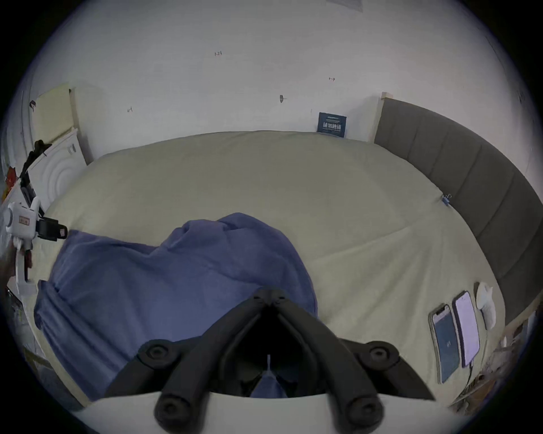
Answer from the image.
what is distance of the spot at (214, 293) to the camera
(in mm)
166 millimetres
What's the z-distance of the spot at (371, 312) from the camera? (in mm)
163 millimetres
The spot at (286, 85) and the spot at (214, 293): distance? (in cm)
92.8 centimetres
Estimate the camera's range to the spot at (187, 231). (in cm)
20.3 centimetres
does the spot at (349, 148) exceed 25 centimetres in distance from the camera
Yes
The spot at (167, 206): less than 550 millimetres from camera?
Yes
